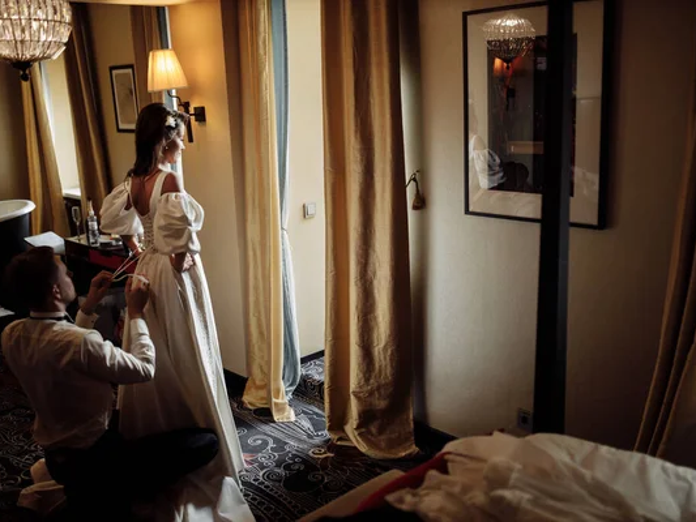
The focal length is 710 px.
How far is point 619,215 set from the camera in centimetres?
246

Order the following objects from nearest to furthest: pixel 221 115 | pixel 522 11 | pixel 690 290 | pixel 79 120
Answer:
pixel 690 290, pixel 522 11, pixel 221 115, pixel 79 120

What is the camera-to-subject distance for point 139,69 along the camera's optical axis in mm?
4361

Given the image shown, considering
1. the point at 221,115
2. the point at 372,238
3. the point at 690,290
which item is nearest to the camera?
the point at 690,290

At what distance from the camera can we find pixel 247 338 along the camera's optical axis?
159 inches

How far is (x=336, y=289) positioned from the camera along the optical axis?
336cm

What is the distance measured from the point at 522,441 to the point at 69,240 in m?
4.05

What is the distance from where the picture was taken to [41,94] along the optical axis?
6.04 metres

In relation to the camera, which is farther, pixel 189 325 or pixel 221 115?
pixel 221 115

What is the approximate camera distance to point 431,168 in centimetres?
308

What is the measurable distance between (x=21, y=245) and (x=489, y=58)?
12.8 ft

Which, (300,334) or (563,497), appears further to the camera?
(300,334)

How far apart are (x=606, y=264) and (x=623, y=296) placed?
0.13 metres

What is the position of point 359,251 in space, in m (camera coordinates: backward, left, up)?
(-3.17, -0.05, 0.04)

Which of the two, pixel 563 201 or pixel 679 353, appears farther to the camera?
pixel 679 353

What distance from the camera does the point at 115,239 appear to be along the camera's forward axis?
15.6ft

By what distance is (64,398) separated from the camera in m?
2.22

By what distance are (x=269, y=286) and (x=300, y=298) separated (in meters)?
0.54

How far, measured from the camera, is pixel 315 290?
4331 mm

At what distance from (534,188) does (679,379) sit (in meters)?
0.89

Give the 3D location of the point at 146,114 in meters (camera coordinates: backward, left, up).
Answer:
(-3.00, 0.85, 0.62)

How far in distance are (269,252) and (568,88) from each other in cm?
223

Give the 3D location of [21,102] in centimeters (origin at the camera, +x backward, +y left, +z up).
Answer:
(-632, 292, 142)
